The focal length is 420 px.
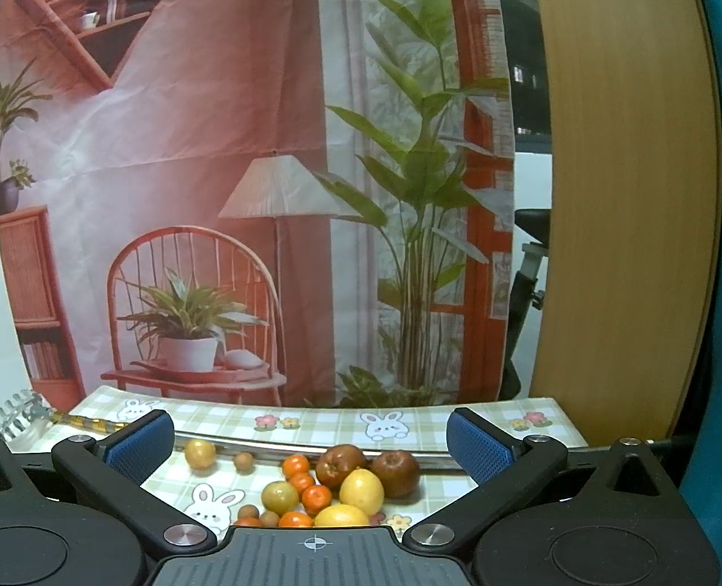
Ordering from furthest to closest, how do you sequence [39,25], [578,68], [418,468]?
[39,25] > [578,68] > [418,468]

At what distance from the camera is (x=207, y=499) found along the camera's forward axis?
19.31 inches

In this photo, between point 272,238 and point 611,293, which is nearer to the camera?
point 611,293

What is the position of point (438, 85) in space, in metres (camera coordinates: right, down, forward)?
(0.165, -0.418, 0.771)

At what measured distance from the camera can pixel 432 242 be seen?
33.88 inches

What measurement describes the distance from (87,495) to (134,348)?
0.97 m

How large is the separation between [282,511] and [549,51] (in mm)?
828

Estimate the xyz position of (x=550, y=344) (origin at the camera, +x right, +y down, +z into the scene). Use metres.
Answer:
(0.362, 0.093, 0.738)

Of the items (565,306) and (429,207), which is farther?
(429,207)

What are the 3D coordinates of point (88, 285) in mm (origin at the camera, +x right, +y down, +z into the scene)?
(-632, -24, 838)

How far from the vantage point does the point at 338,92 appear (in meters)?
0.77

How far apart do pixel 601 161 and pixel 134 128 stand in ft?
2.94

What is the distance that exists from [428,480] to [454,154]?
0.61 m

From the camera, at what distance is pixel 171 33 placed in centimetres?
70.4

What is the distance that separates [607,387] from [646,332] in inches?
4.90

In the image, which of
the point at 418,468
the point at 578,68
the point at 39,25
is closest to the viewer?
the point at 418,468

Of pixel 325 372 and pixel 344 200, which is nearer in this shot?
pixel 344 200

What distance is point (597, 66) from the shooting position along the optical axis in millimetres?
533

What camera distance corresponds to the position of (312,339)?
35.81 inches

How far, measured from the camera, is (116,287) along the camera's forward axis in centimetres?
84.5

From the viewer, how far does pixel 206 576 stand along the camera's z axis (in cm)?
4.5

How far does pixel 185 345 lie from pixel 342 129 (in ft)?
1.91

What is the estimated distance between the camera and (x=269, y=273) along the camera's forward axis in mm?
861
